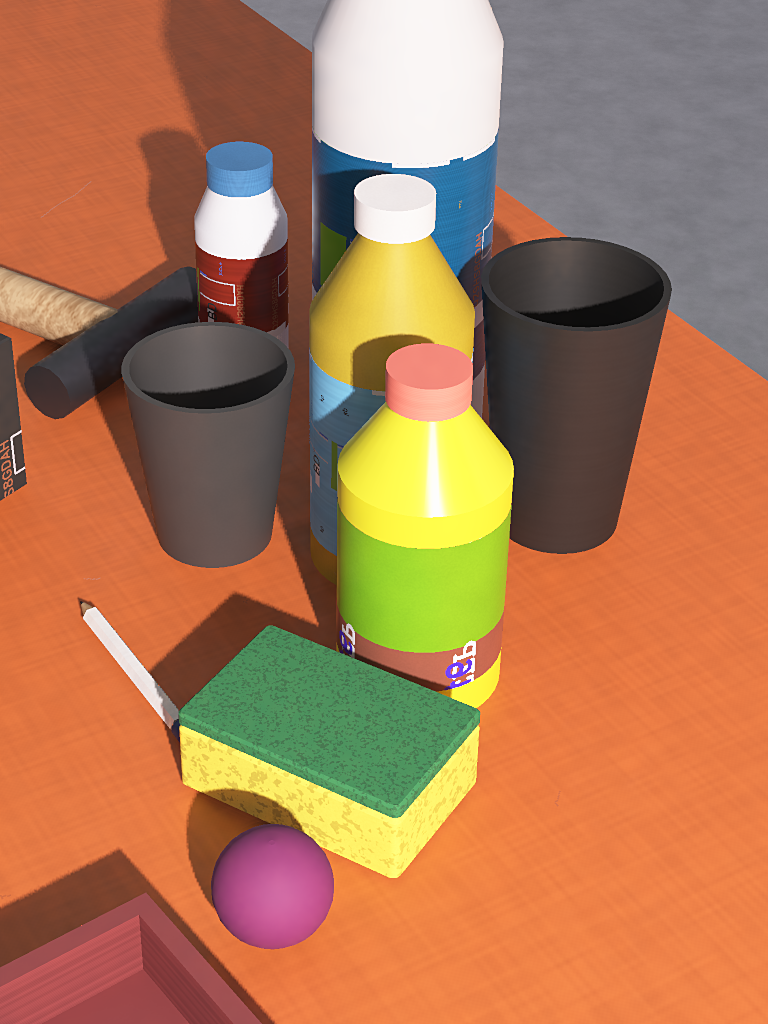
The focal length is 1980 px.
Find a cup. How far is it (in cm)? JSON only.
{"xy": [570, 380], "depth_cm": 76.1}
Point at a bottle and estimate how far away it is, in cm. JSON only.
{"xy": [425, 531], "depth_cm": 68.3}
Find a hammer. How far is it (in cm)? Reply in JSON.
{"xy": [88, 333], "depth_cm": 90.5}
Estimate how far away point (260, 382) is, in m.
0.809
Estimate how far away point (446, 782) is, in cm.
68.1
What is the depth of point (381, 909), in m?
0.660
